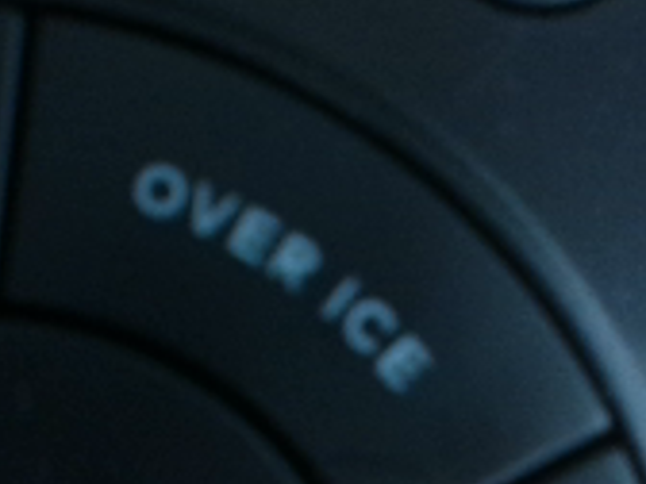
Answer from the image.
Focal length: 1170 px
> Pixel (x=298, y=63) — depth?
5.5 centimetres
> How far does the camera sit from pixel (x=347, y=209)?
5.4 centimetres
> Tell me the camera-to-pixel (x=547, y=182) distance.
5.7 centimetres
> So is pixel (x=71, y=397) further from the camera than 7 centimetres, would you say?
no
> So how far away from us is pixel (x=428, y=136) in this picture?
5.6 centimetres
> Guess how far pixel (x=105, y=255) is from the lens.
5.2 centimetres
